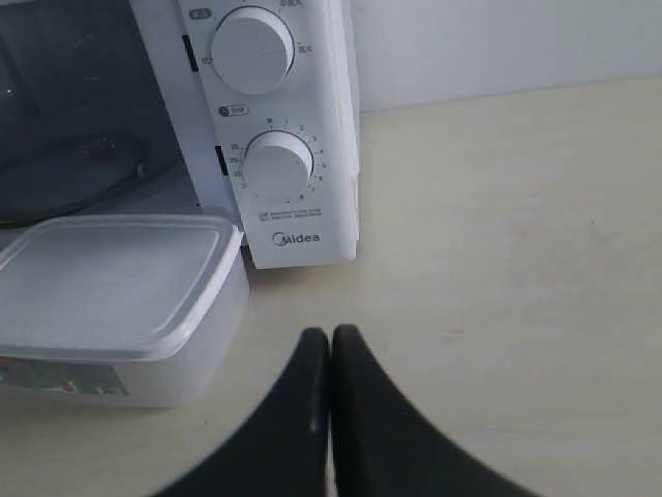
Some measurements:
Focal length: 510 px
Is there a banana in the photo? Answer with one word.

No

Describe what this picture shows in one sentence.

A white microwave with two round dials stands on a light wooden surface, with a lidded plastic container in front of it and dark gripper fingers at the bottom edge.

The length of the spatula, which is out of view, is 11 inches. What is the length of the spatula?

The spatula is 11 inches long.

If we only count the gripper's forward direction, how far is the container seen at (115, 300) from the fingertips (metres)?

~0.184 m

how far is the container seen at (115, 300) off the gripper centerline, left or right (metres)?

left by 0.131 m

